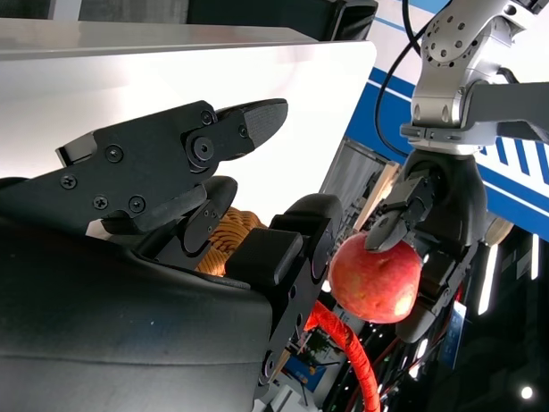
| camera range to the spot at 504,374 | 3699 mm. |
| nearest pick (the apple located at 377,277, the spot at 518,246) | The apple located at 377,277. |
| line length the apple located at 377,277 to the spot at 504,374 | 4502 mm. |
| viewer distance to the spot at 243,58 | 270 mm. |
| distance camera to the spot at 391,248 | 290 mm. |
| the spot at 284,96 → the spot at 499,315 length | 4949 mm. |
